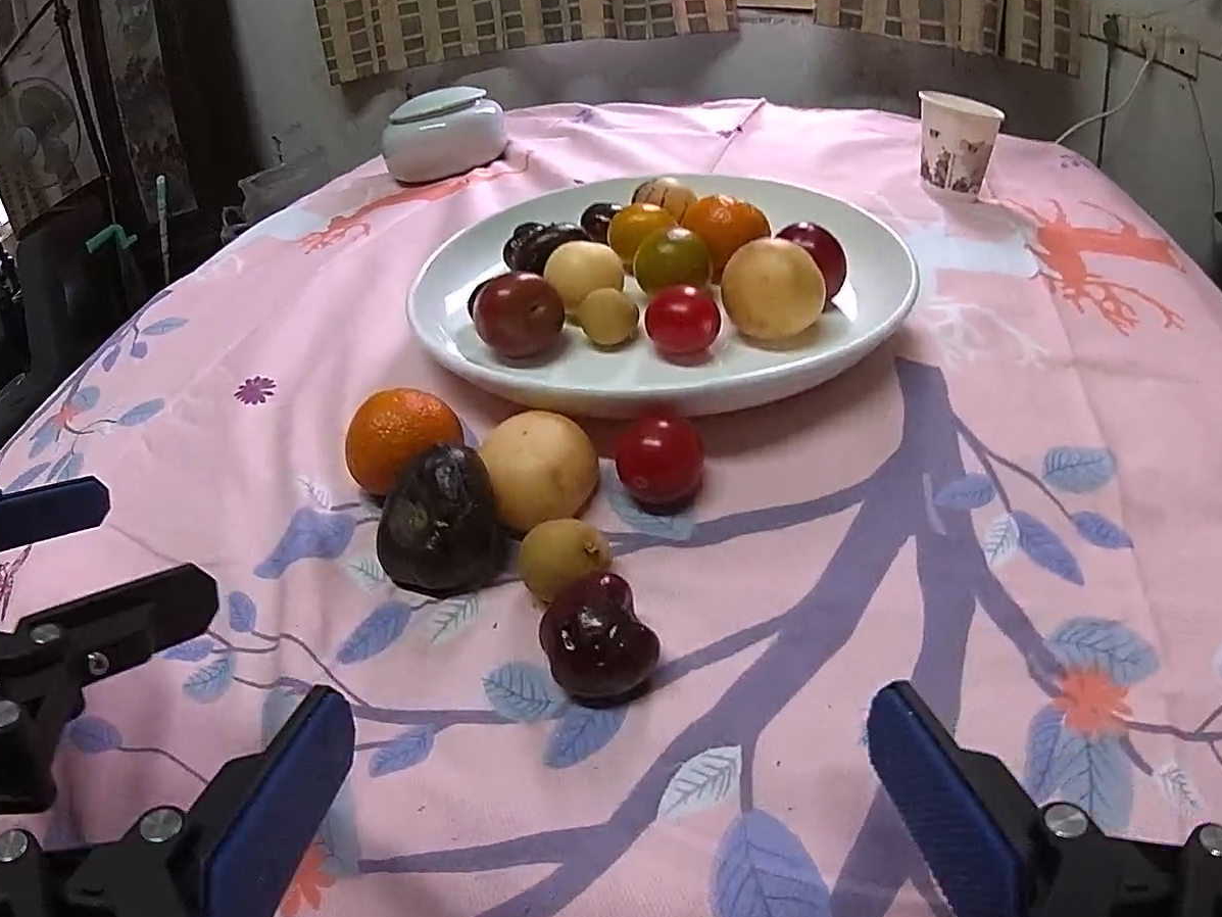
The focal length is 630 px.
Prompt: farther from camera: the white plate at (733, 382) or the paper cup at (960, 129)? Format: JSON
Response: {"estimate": "paper cup"}

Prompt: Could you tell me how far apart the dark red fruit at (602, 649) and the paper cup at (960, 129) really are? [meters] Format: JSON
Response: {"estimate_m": 0.469}

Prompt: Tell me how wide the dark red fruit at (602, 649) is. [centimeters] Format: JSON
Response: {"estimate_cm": 2.6}

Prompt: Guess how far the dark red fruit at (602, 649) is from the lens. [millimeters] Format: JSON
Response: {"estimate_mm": 157}

